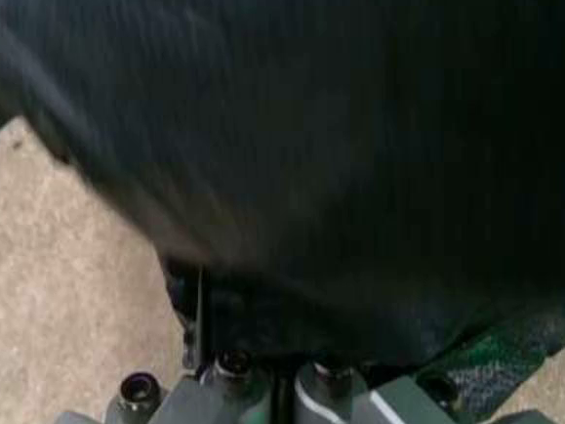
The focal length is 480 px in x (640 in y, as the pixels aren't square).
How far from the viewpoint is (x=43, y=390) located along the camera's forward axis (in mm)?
349

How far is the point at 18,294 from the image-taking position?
0.383 metres

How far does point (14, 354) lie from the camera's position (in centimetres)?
36.6

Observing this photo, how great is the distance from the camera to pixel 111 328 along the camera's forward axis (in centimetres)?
36.0

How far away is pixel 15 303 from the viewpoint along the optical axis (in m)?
0.381

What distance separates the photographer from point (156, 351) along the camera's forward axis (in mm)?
346

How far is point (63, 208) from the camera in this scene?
41.1 cm

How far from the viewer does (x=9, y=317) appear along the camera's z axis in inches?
14.87
